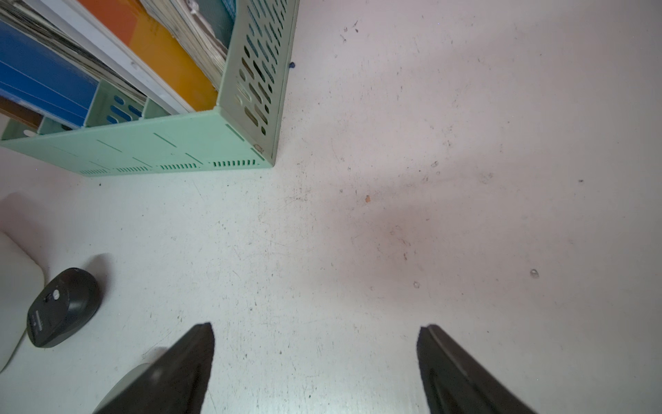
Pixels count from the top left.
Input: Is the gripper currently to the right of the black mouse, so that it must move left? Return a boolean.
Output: true
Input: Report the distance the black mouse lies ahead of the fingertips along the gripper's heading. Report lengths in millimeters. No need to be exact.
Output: 115
